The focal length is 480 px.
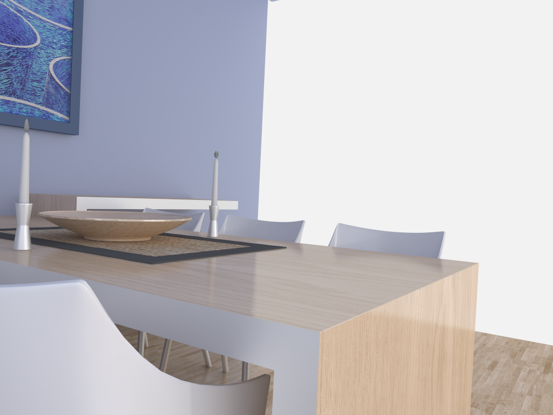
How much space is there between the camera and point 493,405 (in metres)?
2.15

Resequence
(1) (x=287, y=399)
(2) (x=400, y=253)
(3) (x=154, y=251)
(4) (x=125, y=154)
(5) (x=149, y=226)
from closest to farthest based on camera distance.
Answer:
(1) (x=287, y=399), (3) (x=154, y=251), (5) (x=149, y=226), (2) (x=400, y=253), (4) (x=125, y=154)

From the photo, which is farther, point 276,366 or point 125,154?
point 125,154

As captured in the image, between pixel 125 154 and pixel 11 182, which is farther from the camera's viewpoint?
pixel 125 154

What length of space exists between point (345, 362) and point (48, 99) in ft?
8.30

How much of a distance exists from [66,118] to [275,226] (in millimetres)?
1449

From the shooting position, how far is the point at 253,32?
427 centimetres

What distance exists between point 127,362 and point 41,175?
2472mm

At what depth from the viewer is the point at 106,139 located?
306 centimetres

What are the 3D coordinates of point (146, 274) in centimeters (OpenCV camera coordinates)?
(-27, 14, 99)

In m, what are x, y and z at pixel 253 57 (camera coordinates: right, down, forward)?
(-0.21, -1.34, 4.28)

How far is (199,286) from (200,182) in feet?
9.75

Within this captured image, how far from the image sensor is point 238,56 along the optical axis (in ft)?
13.5

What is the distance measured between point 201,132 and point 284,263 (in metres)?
2.71

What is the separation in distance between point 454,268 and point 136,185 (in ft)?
8.09

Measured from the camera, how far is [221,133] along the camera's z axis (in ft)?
13.1

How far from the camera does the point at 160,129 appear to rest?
3.43 metres

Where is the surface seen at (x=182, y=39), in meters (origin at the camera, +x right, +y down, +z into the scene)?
(-0.70, -1.25, 3.57)

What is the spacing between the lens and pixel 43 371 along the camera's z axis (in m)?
0.54

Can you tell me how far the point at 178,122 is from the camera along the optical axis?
3.57 metres

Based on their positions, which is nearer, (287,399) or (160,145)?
(287,399)

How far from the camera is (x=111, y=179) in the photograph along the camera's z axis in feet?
10.2

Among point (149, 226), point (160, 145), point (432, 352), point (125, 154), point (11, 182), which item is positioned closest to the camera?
point (432, 352)
